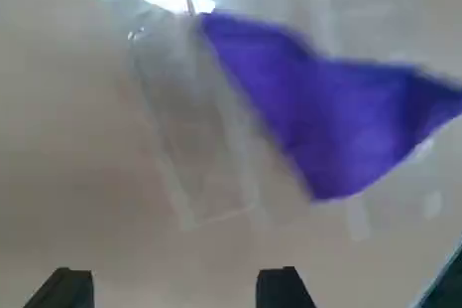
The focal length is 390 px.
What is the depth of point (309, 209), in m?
0.518
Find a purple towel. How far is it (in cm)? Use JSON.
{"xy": [345, 118], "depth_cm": 32.5}
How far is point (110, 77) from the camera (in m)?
0.439
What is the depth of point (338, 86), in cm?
31.8
